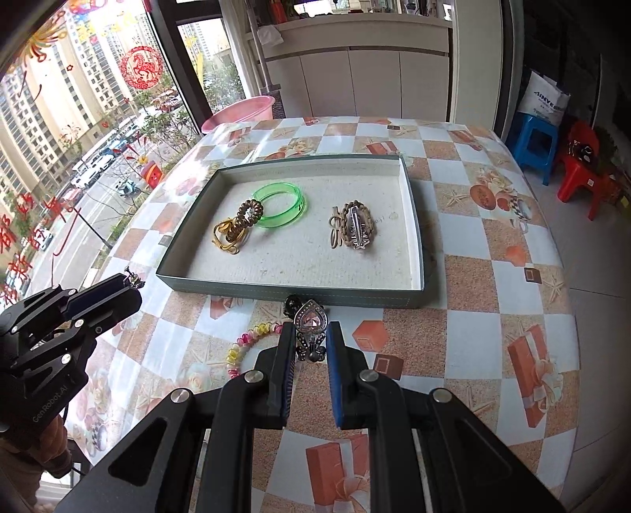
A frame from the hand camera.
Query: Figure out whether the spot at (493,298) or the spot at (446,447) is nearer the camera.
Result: spot at (446,447)
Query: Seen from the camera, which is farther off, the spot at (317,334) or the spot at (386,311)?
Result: spot at (386,311)
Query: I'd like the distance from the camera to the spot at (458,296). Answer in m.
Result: 0.208
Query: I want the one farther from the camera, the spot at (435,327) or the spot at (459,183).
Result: spot at (459,183)
